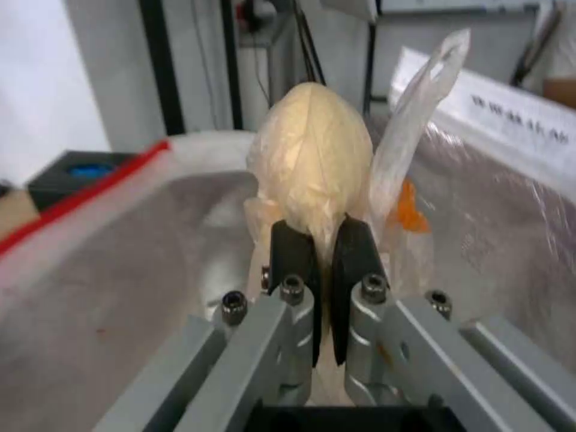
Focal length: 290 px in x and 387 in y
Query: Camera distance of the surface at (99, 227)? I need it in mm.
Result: 211 millimetres
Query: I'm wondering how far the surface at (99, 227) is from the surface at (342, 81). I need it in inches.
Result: 113.3 inches
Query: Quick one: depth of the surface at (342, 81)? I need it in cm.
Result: 283.1 centimetres
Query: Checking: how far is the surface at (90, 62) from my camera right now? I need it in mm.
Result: 615 millimetres
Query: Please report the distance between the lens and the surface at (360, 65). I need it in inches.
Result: 107.5 inches
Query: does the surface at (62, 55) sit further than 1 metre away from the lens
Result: No
